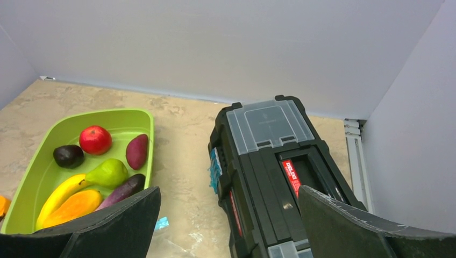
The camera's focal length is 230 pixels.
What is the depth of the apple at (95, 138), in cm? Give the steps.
Physical size ≈ 7.7 cm
Endpoints: (95, 125), (95, 154)
Size in pixels = 154 - 125 = 29 px
Depth = focal length × physical size / size in pixels = 230 × 7.7 / 29 = 61.1 cm
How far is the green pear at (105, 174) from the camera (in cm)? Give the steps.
Physical size ≈ 6.4 cm
Endpoints: (99, 165), (115, 187)
Size in pixels = √((115 - 99)² + (187 - 165)²) = 27 px
Depth = focal length × physical size / size in pixels = 230 × 6.4 / 27 = 54.5 cm
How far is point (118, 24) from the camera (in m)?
0.648
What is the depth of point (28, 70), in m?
0.851
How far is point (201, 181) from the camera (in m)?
0.596
